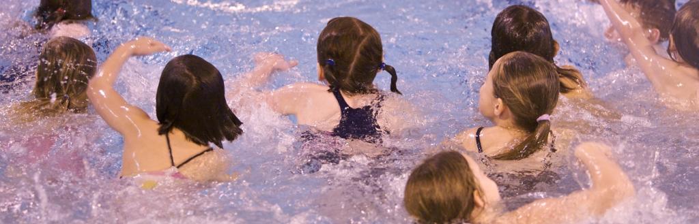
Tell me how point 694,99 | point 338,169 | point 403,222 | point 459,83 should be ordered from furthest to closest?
point 459,83
point 694,99
point 338,169
point 403,222

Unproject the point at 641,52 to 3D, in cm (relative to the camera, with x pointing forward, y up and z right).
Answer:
(792, 34, 163)

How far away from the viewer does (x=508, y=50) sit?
7.01m

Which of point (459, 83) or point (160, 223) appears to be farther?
point (459, 83)

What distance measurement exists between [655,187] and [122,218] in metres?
2.20

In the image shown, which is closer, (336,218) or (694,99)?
(336,218)

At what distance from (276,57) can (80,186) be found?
69.9 inches

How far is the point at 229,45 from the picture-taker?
396 inches

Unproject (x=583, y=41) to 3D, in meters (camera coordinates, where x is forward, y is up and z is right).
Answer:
(10.55, 0.52, 1.74)

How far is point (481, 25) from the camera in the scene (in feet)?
36.4

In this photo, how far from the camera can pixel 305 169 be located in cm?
643

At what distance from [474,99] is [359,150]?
2.11 metres

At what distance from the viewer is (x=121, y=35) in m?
10.5

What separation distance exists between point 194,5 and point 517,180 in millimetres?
6159

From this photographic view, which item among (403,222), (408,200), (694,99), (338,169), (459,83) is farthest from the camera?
(459,83)

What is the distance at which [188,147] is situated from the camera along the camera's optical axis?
5.84 metres

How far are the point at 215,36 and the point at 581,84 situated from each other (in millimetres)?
3644

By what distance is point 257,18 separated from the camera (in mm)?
11328

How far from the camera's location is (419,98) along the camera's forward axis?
834 centimetres

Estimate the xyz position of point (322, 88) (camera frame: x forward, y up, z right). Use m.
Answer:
(6.75, 0.11, -0.13)

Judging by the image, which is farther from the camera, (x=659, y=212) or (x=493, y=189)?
(x=659, y=212)

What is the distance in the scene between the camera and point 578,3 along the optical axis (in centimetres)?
1147

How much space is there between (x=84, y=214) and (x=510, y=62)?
181 centimetres
